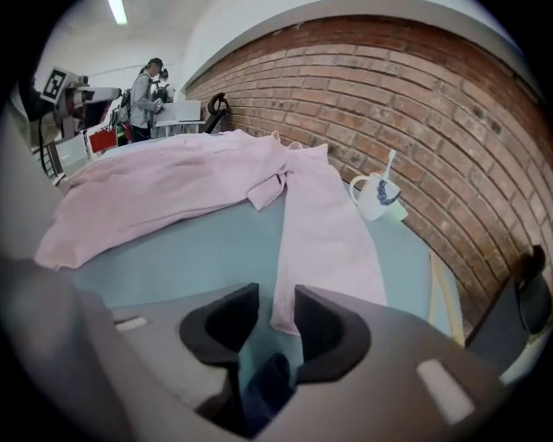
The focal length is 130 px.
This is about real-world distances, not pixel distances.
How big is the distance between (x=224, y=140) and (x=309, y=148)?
0.34 m

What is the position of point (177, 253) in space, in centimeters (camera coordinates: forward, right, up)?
(11.7, -10.7, -3.6)

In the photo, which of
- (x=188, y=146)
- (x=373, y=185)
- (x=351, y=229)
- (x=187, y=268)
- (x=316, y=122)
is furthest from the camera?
(x=316, y=122)

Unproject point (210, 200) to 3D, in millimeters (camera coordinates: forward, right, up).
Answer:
(179, -99, 28)

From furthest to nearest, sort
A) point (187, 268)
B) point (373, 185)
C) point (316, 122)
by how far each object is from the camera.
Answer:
point (316, 122) > point (373, 185) > point (187, 268)

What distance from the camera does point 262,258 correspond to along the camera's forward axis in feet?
0.45

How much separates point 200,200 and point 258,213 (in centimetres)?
8.9

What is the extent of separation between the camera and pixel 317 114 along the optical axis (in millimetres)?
428

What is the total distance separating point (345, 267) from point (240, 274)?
0.378ft

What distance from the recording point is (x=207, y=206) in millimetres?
172

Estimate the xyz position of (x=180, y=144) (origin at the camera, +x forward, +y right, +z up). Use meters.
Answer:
(0.346, -0.332, 0.257)

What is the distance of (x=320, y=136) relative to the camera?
457 mm

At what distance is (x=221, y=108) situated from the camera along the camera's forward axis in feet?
2.71

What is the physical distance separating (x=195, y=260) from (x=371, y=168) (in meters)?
0.51

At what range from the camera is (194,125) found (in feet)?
3.97

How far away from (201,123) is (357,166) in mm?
1744

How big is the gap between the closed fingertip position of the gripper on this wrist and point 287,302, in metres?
0.03

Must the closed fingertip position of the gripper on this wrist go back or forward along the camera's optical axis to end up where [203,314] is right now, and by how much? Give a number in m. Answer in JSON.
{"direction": "back", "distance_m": 0.049}

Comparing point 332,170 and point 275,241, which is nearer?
point 275,241

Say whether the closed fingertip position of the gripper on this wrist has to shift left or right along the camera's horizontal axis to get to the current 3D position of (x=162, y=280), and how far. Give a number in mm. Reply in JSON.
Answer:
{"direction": "left", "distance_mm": 101}

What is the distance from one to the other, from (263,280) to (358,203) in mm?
264

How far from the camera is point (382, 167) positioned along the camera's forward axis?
33.6cm

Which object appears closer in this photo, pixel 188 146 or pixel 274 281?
pixel 274 281

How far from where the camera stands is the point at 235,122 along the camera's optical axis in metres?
0.84

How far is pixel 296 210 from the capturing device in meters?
0.20

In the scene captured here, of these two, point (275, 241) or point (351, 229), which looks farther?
point (351, 229)

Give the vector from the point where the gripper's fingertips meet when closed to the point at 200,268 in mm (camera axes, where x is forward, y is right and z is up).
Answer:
(5, -69, 5)
